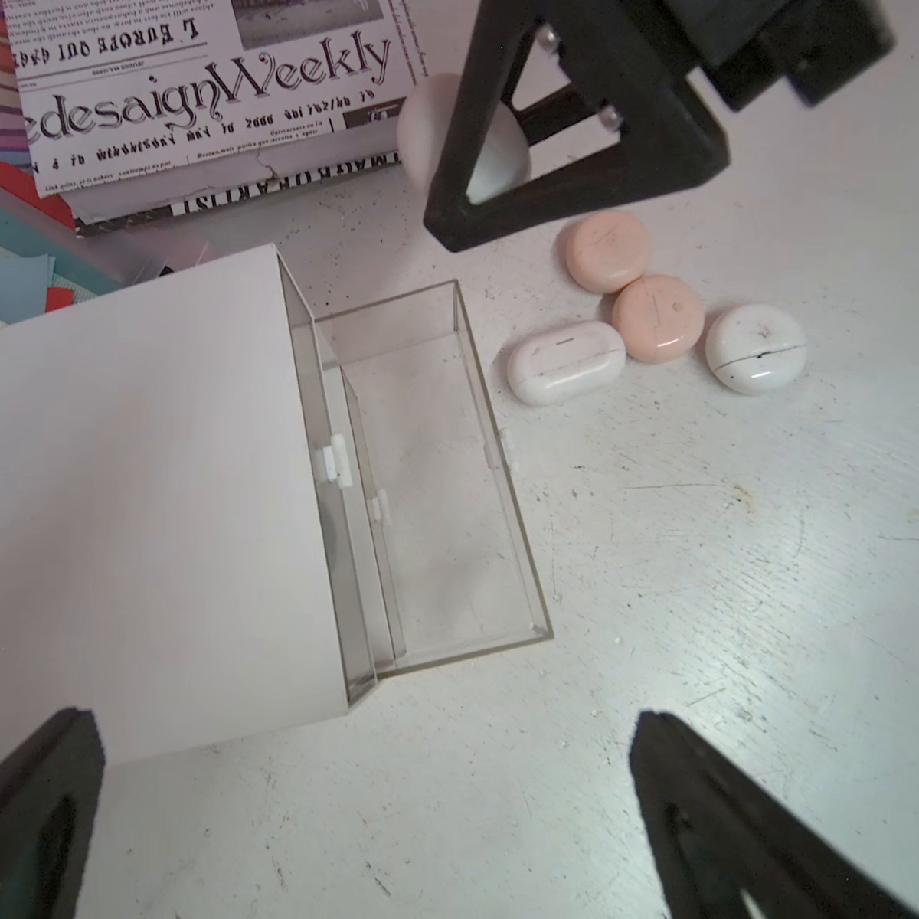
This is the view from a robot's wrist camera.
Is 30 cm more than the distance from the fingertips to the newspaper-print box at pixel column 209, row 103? Nope.
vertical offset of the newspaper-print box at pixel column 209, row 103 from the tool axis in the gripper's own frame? 12.5 cm up.
